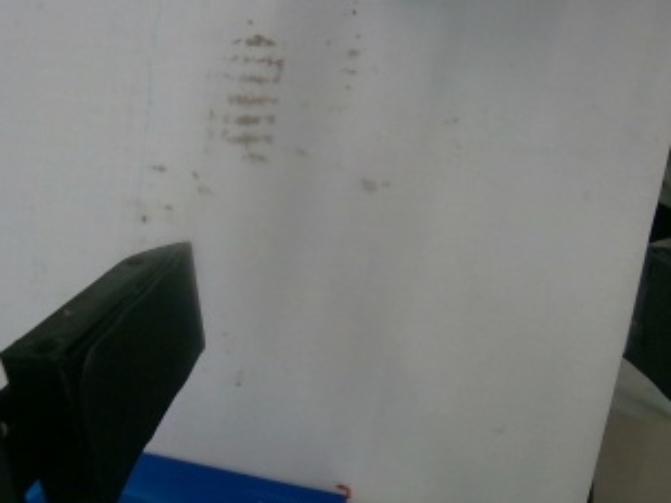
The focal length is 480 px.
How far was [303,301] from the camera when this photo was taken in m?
0.287

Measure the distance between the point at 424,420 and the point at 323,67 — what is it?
0.705ft

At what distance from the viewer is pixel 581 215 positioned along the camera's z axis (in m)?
0.262

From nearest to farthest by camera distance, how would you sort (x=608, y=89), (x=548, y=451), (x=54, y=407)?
(x=54, y=407)
(x=608, y=89)
(x=548, y=451)

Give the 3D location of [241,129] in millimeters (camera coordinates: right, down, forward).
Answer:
(-54, -71, 282)

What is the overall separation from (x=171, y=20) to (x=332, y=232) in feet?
0.504

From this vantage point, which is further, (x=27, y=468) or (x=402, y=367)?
(x=402, y=367)

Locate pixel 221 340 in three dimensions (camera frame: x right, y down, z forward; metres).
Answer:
(-0.068, 0.054, 0.295)

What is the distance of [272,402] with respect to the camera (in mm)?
295

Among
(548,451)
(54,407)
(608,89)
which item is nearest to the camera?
(54,407)

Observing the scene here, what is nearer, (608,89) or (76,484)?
(76,484)

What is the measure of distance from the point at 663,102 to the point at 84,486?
1.001 feet

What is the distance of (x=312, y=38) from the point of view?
0.272 meters

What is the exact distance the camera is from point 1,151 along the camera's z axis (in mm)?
302

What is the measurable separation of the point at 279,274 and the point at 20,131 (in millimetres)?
179

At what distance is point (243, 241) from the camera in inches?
11.34

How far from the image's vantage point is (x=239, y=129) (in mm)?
282

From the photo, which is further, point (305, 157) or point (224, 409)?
point (224, 409)

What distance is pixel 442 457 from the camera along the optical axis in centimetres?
28.5

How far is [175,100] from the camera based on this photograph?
0.935ft

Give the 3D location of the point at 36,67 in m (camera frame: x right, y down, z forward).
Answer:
(-0.177, -0.110, 0.294)

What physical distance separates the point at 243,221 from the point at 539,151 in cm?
17.5

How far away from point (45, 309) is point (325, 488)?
206 mm
